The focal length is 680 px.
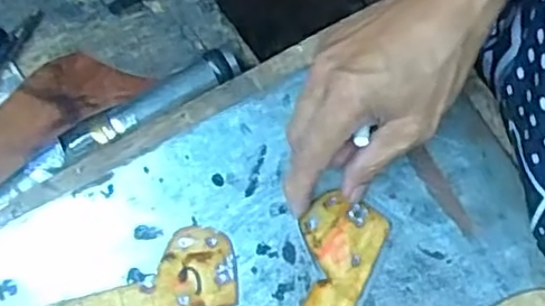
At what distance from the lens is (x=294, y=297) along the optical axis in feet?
1.29

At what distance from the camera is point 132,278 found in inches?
15.71

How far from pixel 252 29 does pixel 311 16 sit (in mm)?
153

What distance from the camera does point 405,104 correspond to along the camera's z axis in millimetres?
357

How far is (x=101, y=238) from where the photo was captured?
40.6 cm

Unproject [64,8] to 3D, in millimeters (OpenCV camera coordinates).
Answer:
(-151, -104, 494)

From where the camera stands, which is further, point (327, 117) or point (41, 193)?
point (41, 193)

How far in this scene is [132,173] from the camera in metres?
0.42

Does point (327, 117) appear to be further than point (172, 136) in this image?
No

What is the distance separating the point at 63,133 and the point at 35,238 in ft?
0.24

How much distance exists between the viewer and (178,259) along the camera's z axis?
1.315ft

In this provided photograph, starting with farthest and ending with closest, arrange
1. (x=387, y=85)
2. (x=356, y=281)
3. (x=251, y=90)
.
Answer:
(x=251, y=90), (x=356, y=281), (x=387, y=85)

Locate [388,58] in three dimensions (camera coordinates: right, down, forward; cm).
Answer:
(6.0, -4.8, 35.2)

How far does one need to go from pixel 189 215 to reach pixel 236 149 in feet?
0.17

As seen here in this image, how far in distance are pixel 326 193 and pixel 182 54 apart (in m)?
0.15

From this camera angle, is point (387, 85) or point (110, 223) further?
point (110, 223)

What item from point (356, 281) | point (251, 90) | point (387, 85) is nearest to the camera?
point (387, 85)

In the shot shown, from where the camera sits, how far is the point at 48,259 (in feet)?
1.32

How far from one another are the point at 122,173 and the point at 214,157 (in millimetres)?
57

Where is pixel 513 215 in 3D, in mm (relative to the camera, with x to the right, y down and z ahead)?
(145, 38, 410)

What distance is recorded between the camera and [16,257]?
1.321 ft

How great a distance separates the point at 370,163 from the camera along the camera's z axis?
38.3 centimetres

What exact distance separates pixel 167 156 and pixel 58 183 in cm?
6.9
